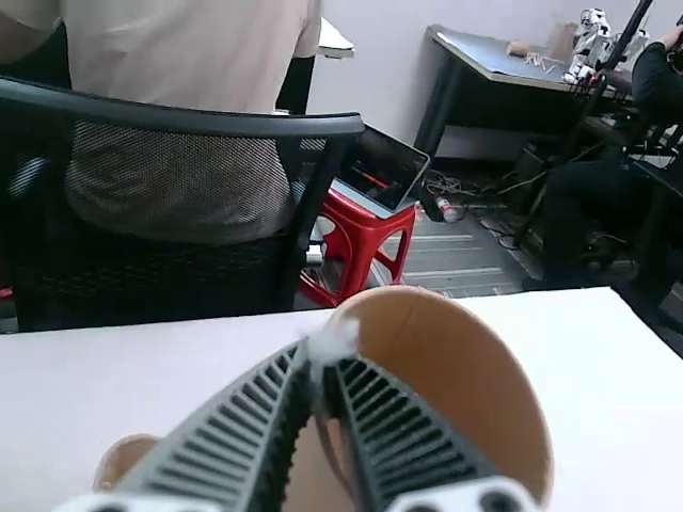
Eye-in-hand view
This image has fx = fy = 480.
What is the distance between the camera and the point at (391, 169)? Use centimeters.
Approx. 143.2 cm
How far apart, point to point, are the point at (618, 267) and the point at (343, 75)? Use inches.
Approx. 65.1 in
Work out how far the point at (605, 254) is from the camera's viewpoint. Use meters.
Approx. 2.393 m
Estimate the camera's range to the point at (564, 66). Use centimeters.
Approx. 221.5 cm
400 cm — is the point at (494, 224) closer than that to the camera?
Yes
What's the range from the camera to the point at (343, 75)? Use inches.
Approx. 86.2 in
